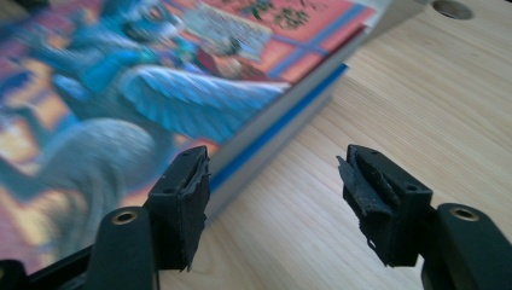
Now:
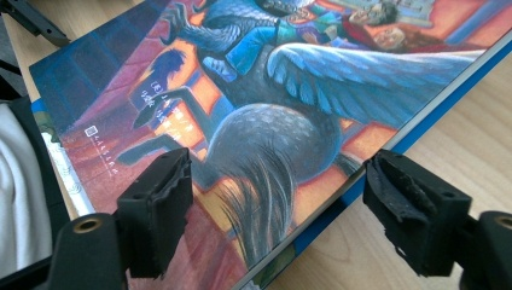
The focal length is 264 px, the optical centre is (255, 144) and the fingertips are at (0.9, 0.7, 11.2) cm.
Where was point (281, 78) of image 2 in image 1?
[134, 97]
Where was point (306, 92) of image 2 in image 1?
[153, 110]
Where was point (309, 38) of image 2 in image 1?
[166, 63]
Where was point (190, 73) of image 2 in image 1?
[38, 91]
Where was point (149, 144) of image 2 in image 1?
out of view
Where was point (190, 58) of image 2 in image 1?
[42, 78]
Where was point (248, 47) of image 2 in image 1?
[107, 69]
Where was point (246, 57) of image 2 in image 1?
[104, 78]
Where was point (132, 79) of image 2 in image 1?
out of view
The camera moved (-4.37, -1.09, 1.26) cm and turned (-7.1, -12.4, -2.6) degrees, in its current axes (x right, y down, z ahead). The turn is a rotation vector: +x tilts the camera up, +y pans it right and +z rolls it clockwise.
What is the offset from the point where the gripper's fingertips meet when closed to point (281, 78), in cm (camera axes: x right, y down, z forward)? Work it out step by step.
Same point in image 1: (134, 97)
Lens distortion: small
Corrected for the turn = (134, 97) rotated by (7.1, 12.4, 2.6) degrees = (198, 63)
Disparity in x = 198 - 281 = -83 px
Pixels from centre = 198 - 255 = -57 px
Depth = (focal length * move right - pixels from centre * move ahead) / disparity = (264 * (-4.37) - (-57) * 1.26) / (-83) = (-1153.68 - (-71.82)) / (-83) = -1081.86 / (-83) = 13.0 cm
Right of the camera = (x - centre x) * depth / focal length = (281 - 255) * 13.0 / 264 = 1.3 cm
Down from the camera = (y - centre y) * depth / focal length = (78 - 144) * 13.0 / 264 = -3.2 cm
Offset = (right, down, depth) - fingertips = (1.3, -3.2, 13.0) - (0.9, 0.7, 11.2) = (0.4, -3.9, 1.8) cm
Between the fingers? no
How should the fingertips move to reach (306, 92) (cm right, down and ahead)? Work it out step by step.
Same point in image 1: (153, 110)
Lens distortion: small
Corrected for the turn = (153, 110) rotated by (7.1, 12.4, 2.6) degrees = (215, 76)
Disparity in x = 215 - 306 = -91 px
Pixels from centre = 215 - 255 = -40 px
Depth = (focal length * move right - pixels from centre * move ahead) / disparity = (264 * (-4.37) - (-40) * 1.26) / (-91) = (-1153.68 - (-50.4)) / (-91) = -1103.28 / (-91) = 12.1 cm
Right of the camera = (x - centre x) * depth / focal length = (306 - 255) * 12.1 / 264 = 2.3 cm
Down from the camera = (y - centre y) * depth / focal length = (92 - 144) * 12.1 / 264 = -2.4 cm
Offset = (right, down, depth) - fingertips = (2.3, -2.4, 12.1) - (0.9, 0.7, 11.2) = (1.4, -3.1, 0.9) cm
Between the fingers? no
